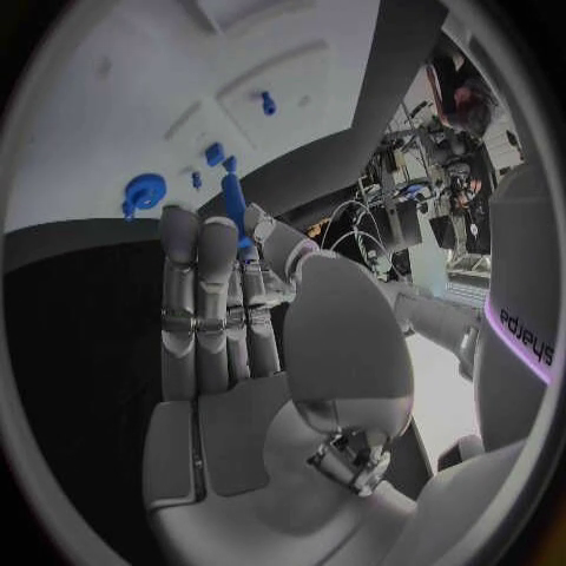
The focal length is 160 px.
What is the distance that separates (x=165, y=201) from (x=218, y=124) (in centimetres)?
16.1

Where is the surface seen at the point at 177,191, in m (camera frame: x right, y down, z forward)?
(-0.174, -0.122, 0.218)

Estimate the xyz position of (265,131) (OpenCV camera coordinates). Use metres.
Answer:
(-0.020, -0.164, 0.179)

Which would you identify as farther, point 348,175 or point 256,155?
point 348,175

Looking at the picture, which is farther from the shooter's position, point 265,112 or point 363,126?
point 363,126

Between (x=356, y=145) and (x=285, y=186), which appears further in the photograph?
(x=285, y=186)

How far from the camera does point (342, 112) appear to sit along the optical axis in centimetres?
17.4

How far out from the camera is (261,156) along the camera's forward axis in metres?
0.235

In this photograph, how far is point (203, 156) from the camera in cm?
17.3

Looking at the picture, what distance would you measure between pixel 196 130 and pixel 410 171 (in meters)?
3.375

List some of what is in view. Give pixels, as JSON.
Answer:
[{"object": "slim blue peg", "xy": [236, 206]}]

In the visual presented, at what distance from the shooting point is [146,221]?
25.5 centimetres

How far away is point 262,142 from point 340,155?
0.214m

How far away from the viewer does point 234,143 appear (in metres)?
0.178

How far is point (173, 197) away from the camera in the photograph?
226 mm

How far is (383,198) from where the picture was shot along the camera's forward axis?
103.5 centimetres

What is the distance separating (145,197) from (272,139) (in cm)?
19.5

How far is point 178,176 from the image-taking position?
7.27 inches
